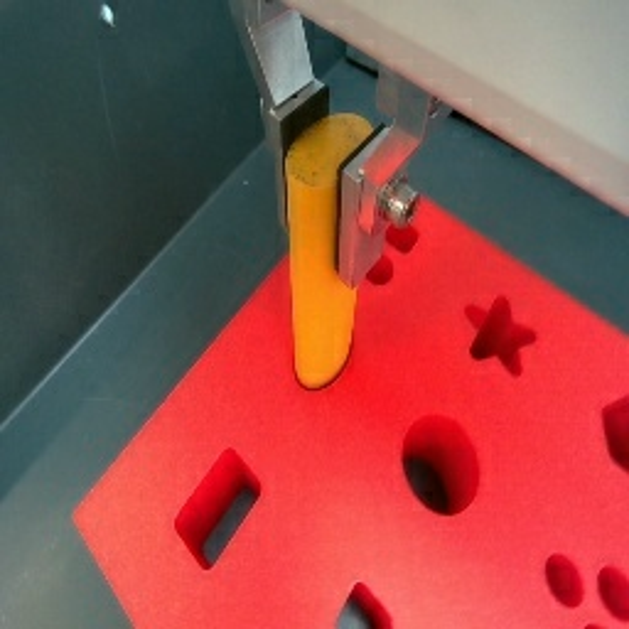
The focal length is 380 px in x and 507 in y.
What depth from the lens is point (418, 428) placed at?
0.631 ft

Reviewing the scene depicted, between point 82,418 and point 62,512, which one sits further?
point 82,418

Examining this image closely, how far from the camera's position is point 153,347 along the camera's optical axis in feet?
0.859

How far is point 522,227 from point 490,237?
0.028 m

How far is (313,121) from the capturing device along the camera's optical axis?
0.439 ft

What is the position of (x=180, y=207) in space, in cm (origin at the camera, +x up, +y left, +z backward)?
(6.3, 10.0, -30.0)

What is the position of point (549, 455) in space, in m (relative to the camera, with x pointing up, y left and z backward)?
(-0.049, -0.112, -0.176)

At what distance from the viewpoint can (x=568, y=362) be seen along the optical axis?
0.196 meters

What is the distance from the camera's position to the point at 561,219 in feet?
1.002

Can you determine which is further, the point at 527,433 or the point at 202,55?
the point at 202,55

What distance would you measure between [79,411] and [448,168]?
1.041 ft

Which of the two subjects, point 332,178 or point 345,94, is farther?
point 345,94

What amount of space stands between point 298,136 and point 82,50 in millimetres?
169

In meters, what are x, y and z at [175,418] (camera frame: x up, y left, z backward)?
(-0.039, 0.065, -0.187)

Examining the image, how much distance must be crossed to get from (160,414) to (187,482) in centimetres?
3.1

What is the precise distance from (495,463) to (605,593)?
0.055 meters

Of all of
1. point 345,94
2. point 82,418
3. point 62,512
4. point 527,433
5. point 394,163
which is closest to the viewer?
point 394,163

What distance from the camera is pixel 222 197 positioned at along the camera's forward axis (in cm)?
32.2

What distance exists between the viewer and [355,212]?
4.69 inches

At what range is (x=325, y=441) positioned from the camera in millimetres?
181

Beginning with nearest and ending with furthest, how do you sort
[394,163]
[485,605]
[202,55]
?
1. [394,163]
2. [485,605]
3. [202,55]

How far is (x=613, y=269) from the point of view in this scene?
0.284 metres

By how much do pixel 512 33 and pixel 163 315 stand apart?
0.834 ft
